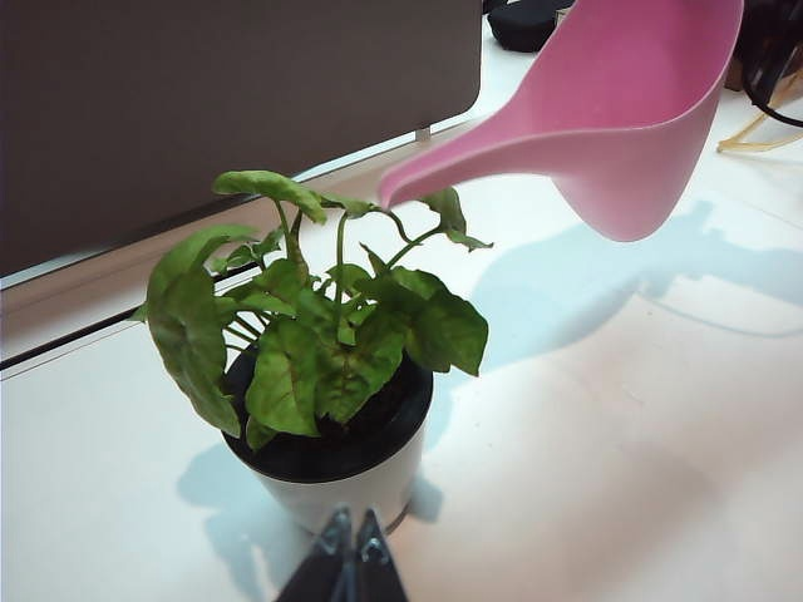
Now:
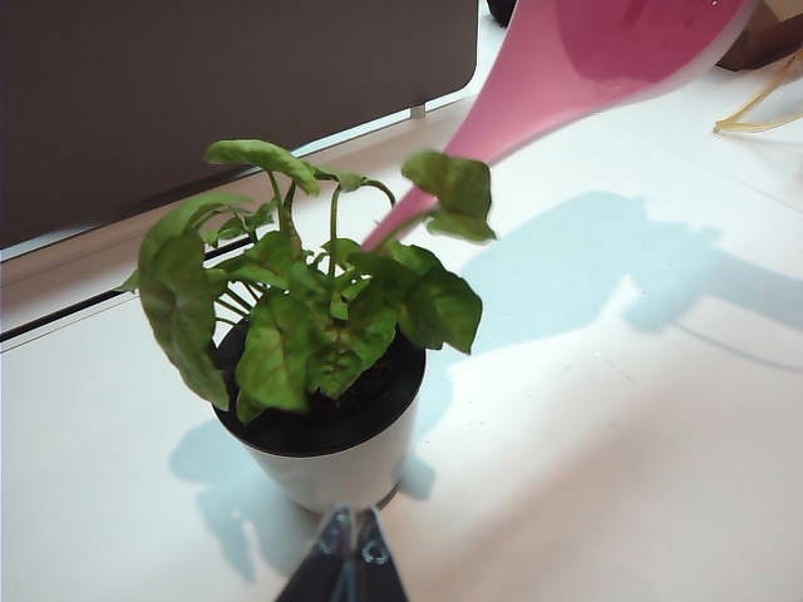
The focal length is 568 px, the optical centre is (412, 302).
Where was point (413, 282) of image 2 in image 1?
[419, 306]
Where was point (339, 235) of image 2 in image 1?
[345, 261]
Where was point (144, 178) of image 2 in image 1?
[154, 204]
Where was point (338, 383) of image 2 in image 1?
[346, 407]
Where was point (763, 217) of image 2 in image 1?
[768, 235]
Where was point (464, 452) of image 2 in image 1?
[473, 474]
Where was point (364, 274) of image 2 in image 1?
[370, 299]
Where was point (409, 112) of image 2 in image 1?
[414, 134]
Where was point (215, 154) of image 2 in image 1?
[223, 185]
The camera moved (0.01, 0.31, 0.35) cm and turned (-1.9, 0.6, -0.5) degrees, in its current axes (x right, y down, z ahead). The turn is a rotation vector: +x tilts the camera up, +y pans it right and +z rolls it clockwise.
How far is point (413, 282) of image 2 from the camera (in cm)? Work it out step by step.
In image 1: (419, 306)
Lens distortion: small
Corrected for the turn = (419, 306) rotated by (1.9, -0.6, 0.5) degrees = (413, 287)
Shift in y = 287 − 282 = 5 px, too small to triangulate
Estimated depth ≈ 27.8 cm
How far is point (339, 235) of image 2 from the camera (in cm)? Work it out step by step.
In image 1: (345, 261)
Lens distortion: small
Corrected for the turn = (345, 261) rotated by (1.9, -0.6, 0.5) degrees = (339, 241)
Shift in y = 241 − 235 = 6 px, too small to triangulate
Estimated depth ≈ 65.7 cm
